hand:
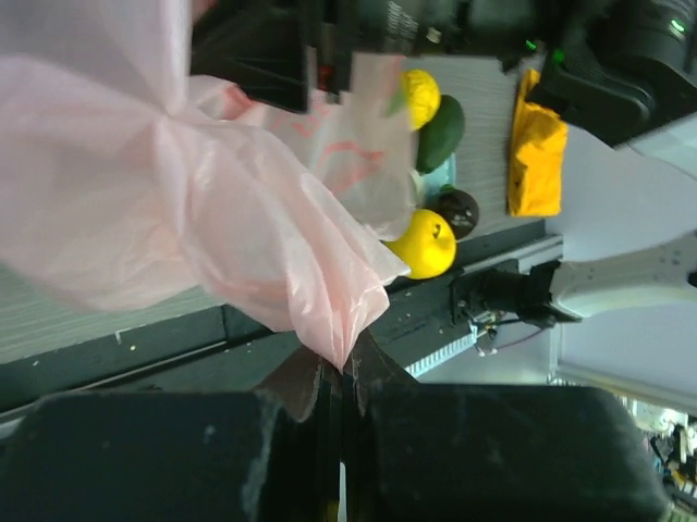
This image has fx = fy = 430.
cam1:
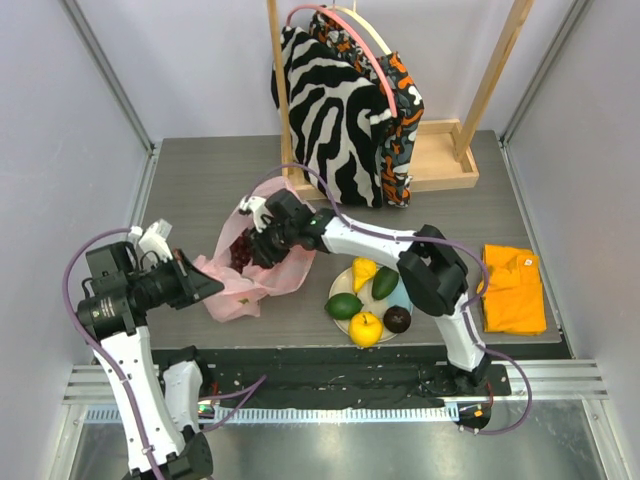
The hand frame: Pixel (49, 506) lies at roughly 29 millimetres from the camera.
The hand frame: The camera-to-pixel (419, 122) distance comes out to 462 millimetres.
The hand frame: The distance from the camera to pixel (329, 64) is 235 millimetres.
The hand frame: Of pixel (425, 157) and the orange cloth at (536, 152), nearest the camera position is pixel (425, 157).
